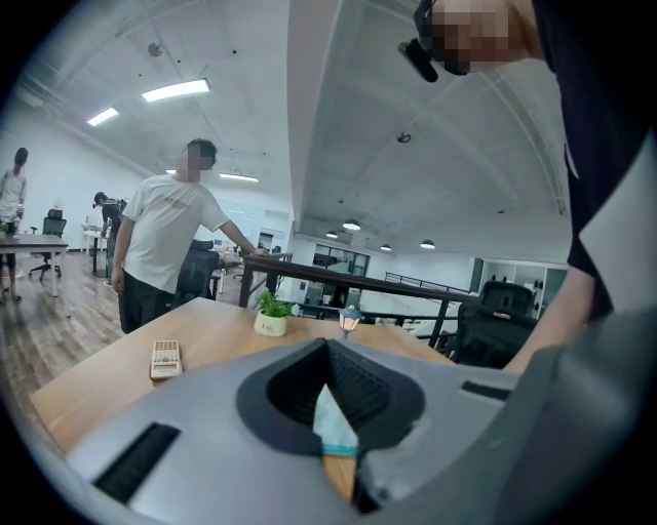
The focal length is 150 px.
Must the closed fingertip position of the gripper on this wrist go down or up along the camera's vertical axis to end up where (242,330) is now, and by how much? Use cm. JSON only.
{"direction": "down", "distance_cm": 20.9}

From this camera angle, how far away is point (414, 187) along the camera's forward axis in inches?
134.28

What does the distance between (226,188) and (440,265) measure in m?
8.879

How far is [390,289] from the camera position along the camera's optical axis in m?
1.027

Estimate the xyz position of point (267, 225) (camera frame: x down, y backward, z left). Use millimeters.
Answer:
(-1318, -5274, 2100)

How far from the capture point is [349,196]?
4.710m

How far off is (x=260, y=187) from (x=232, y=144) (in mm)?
1776

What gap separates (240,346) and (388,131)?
334.4cm

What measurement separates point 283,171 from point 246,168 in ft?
4.369

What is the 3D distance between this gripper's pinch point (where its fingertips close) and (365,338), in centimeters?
70.0

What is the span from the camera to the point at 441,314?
3.699ft

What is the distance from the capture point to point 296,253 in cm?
769.7

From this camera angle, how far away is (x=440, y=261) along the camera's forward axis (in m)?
5.681

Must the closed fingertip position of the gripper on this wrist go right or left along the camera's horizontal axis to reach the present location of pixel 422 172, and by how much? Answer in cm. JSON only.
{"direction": "right", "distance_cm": 214.0}

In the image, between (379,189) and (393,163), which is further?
(379,189)

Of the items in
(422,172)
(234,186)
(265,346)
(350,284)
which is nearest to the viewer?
(265,346)

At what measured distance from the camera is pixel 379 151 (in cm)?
265.4

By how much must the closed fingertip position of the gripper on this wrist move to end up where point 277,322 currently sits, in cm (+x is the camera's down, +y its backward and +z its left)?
(17.3, -42.5, 18.6)

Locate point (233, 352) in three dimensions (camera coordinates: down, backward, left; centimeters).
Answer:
(27.2, -38.2, 27.6)

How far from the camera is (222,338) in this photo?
1.393 feet

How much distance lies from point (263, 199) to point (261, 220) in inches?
30.52

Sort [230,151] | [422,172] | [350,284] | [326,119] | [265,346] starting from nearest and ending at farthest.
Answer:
[265,346], [350,284], [326,119], [422,172], [230,151]

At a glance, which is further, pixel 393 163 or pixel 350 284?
pixel 393 163

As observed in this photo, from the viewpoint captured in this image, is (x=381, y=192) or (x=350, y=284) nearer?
(x=350, y=284)

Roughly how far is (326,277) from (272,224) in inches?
197.65

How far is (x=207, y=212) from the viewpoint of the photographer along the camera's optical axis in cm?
79.2

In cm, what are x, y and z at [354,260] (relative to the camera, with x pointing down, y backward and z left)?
(-3.0, -790.9, -150.2)
